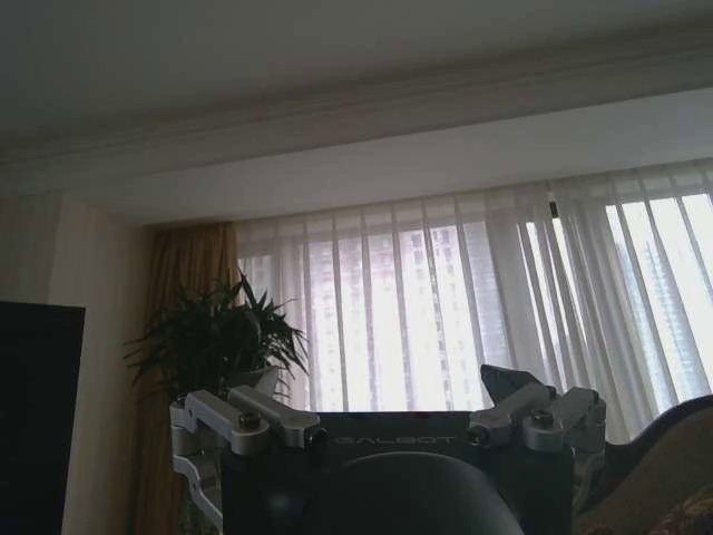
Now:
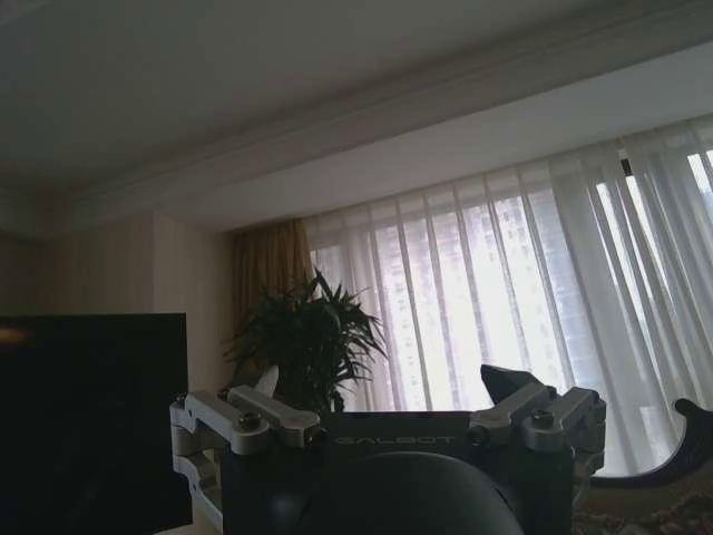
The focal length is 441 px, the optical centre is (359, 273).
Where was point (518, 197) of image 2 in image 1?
[453, 227]
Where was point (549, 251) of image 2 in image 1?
[478, 280]
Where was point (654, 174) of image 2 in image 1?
[577, 219]
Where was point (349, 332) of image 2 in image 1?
[269, 344]
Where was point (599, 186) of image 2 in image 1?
[529, 225]
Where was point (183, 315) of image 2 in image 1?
[82, 310]
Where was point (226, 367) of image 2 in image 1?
[129, 374]
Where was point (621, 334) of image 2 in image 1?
[538, 368]
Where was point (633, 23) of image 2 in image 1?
[571, 73]
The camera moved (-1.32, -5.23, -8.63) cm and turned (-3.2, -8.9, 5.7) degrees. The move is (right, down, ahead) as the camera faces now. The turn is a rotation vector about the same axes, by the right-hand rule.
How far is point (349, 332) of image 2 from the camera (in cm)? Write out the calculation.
Same point in image 1: (269, 344)
Lens distortion: small
Corrected for the turn = (269, 344) rotated by (3.2, 8.9, -5.7) degrees = (345, 323)
Parallax in y = 323 − 332 = -9 px, too small to triangulate
Depth ≈ 213.9 cm
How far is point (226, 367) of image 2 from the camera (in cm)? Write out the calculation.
Same point in image 1: (129, 374)
Lens distortion: small
Corrected for the turn = (129, 374) rotated by (3.2, 8.9, -5.7) degrees = (221, 360)
Parallax in y = 360 − 367 = -7 px, too small to triangulate
Depth ≈ 267.6 cm
